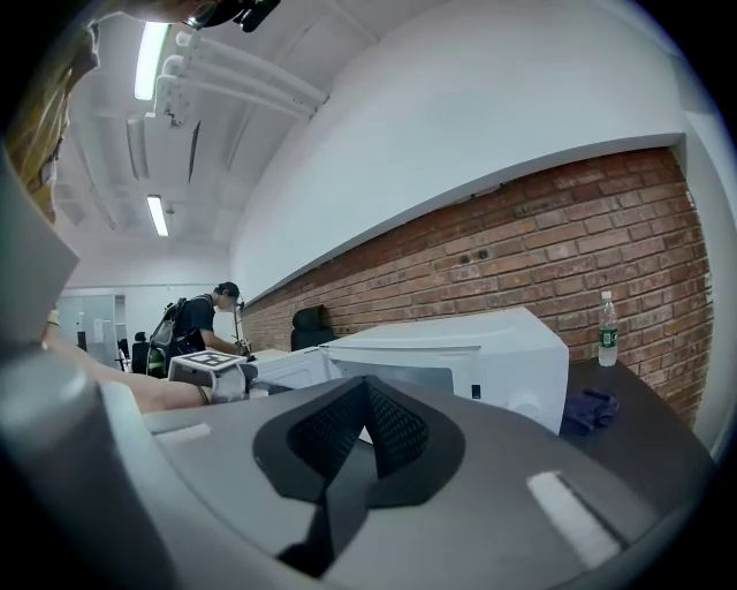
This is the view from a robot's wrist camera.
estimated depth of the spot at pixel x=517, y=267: 0.50 metres
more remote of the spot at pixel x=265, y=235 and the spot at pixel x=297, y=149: the spot at pixel x=265, y=235
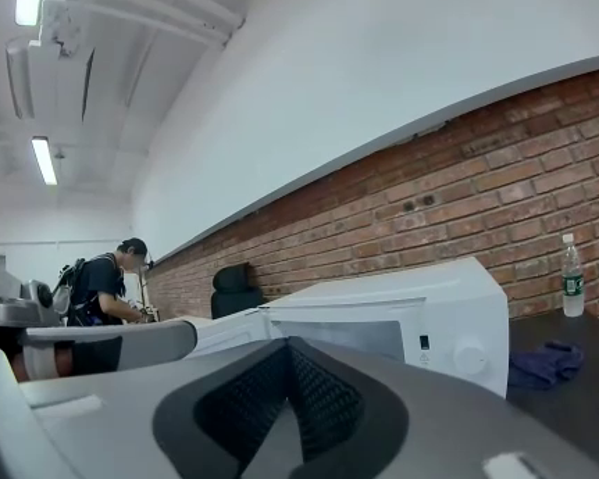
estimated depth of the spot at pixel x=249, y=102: 1.03 metres
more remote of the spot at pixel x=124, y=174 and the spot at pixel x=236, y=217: the spot at pixel x=124, y=174
